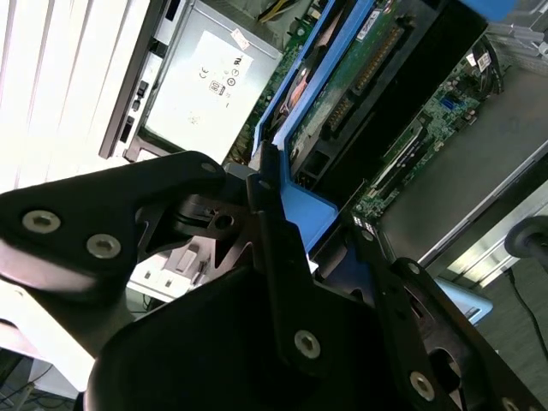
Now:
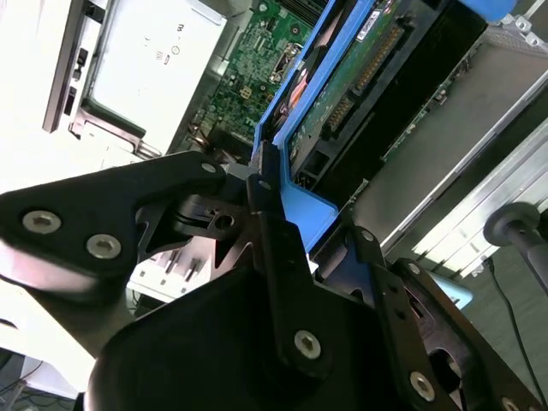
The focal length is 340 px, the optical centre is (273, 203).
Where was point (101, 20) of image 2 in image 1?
[163, 55]
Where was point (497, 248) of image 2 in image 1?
[517, 259]
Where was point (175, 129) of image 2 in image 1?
[224, 156]
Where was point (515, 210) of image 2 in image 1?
[537, 223]
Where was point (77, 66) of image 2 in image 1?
[137, 97]
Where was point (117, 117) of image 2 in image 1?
[170, 143]
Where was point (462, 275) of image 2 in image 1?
[482, 285]
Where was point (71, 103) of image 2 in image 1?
[128, 131]
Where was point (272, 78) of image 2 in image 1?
hidden
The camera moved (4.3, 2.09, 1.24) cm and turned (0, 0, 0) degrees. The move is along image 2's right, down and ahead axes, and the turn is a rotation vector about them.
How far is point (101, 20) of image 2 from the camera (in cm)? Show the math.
Match in image 1: (163, 55)
Lens distortion: small
Corrected for the turn = (163, 55) rotated by (0, 0, 0) degrees = (163, 55)
Parallax in x = 163 − 101 = 62 px
Pixels from centre = 163 − 273 = -110 px
Depth = (focal length × move right − pixels from centre × move ahead) ÷ parallax = (340 × 4.3 − (-110) × 1.24) ÷ 62 = (1462 − (-136.4)) ÷ 62 = 1598.4 ÷ 62 = 25.8 cm
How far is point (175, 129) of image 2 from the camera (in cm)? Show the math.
Match in image 1: (224, 156)
Lens distortion: small
Corrected for the turn = (224, 156) rotated by (0, 0, 0) degrees = (224, 156)
Parallax in x = 224 − 175 = 49 px
Pixels from centre = 224 − 273 = -49 px
Depth = (focal length × move right − pixels from centre × move ahead) ÷ parallax = (340 × 4.3 − (-49) × 1.24) ÷ 49 = (1462 − (-60.76)) ÷ 49 = 1522.76 ÷ 49 = 31.1 cm
